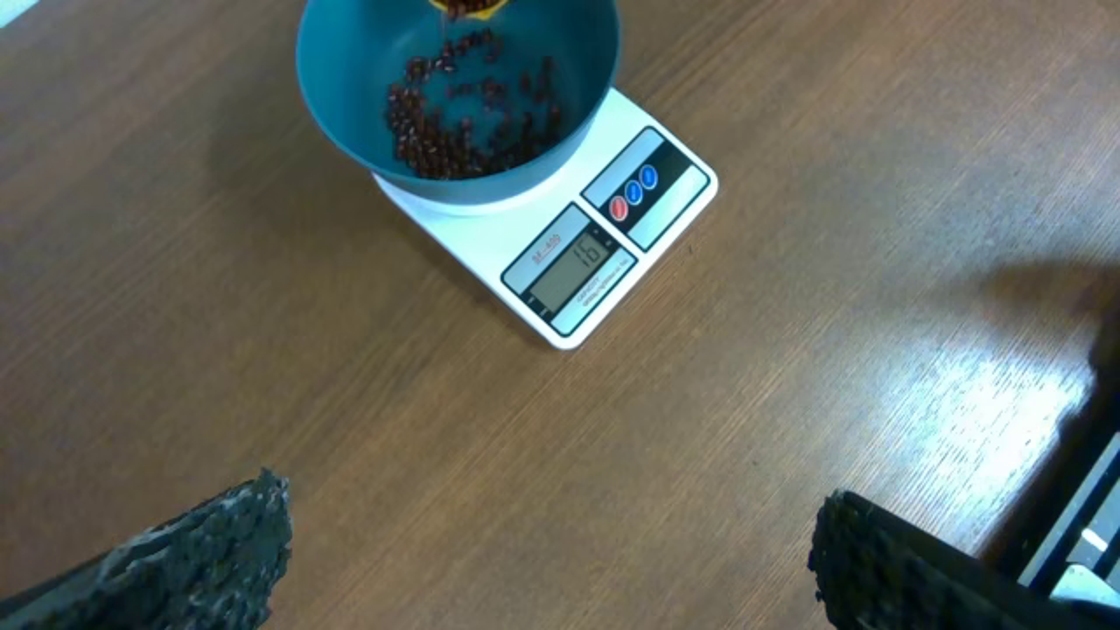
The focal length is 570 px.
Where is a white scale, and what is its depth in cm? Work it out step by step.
Location: (562, 244)
Edges: (470, 269), (625, 98)
Size in pixels = sqrt((625 - 470)^2 + (269 - 98)^2) = 231 px
True size ≈ 15.3 cm
Depth = focal length * true size / size in pixels = 570 * 15.3 / 231 = 37.8 cm
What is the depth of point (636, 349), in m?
0.354
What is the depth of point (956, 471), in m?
0.332
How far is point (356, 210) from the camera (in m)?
0.381
